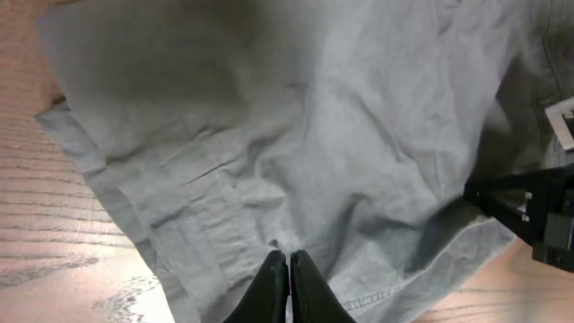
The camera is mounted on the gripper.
Of the two, the surface at column 124, row 44 and the grey fabric at column 313, row 135, the farther is the grey fabric at column 313, row 135.
Subtracting the depth of the surface at column 90, row 32 from that of the surface at column 332, row 188 gives 80 mm.
The camera is separated from the surface at column 148, row 17 by 178 mm.
The Euclidean distance from the grey fabric at column 313, row 135 to the surface at column 368, row 140 measures 55 mm.
Straight-line distance, the surface at column 46, row 306 to the surface at column 332, row 188: 208 mm.
From the viewpoint of this photo, the surface at column 46, row 306 is 176 mm away.
Measured in 3D, the distance from the surface at column 148, row 17 to the surface at column 449, row 68 is 270 mm.
